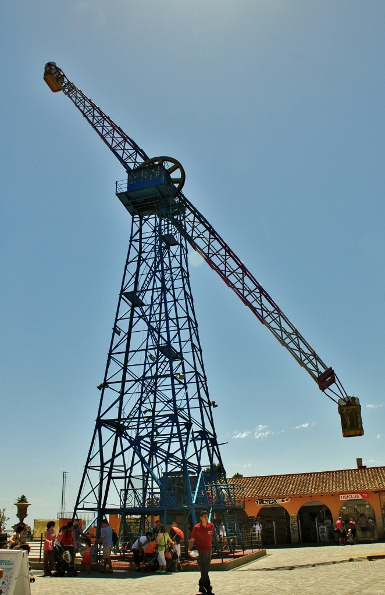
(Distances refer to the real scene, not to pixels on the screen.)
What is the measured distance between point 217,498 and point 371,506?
39.9ft

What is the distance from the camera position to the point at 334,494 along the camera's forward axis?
101 ft

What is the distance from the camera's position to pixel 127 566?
53.5 feet

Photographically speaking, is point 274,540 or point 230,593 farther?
point 274,540

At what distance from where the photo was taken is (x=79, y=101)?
3003 centimetres

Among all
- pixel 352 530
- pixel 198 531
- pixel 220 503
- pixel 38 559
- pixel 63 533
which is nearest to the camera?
pixel 198 531

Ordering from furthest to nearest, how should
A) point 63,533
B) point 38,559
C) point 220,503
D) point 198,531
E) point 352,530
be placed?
1. point 352,530
2. point 220,503
3. point 38,559
4. point 63,533
5. point 198,531

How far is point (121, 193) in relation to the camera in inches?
1014

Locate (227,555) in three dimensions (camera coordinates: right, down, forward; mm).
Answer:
(1262, 9253, 18766)

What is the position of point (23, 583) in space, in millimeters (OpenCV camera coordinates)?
(-2437, 4124, 7547)

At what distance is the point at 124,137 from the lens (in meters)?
28.5

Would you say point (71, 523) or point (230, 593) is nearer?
point (230, 593)

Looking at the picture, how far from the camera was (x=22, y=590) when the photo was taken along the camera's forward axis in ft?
24.6

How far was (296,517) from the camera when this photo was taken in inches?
1250

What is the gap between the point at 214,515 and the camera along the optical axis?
2334 cm

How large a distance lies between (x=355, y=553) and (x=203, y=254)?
52.1 feet

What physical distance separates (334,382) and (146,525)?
35.6 ft

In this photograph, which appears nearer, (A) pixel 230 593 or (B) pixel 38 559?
(A) pixel 230 593

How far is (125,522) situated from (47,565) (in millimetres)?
6362

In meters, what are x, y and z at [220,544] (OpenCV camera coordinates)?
(0.90, 7.85, 16.64)

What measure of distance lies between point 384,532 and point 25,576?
27.1 metres

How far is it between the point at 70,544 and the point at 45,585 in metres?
2.50

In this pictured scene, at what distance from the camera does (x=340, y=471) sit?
35.4 meters
